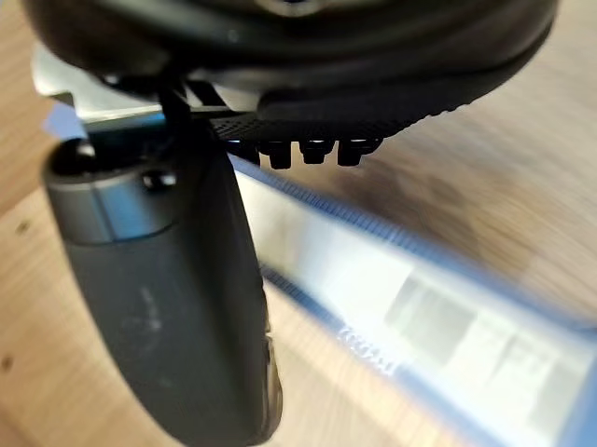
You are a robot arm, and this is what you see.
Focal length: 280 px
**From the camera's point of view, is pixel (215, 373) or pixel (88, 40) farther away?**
pixel (215, 373)

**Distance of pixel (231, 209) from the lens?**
2.9 inches

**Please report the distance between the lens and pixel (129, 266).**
2.1 inches

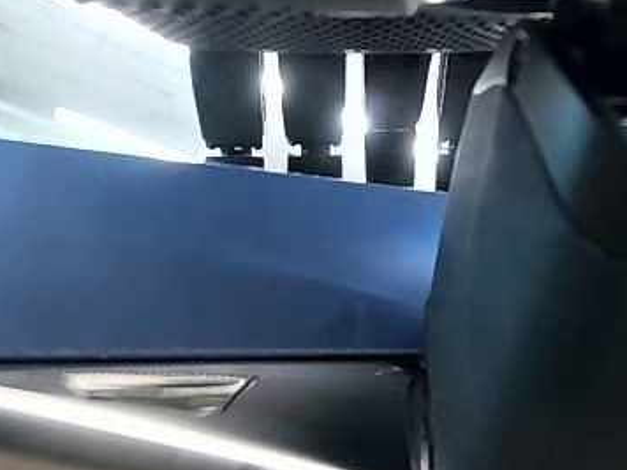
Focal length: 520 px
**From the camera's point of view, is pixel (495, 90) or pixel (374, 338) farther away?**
pixel (374, 338)

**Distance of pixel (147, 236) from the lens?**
3.5 inches

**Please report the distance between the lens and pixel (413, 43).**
3.2 inches

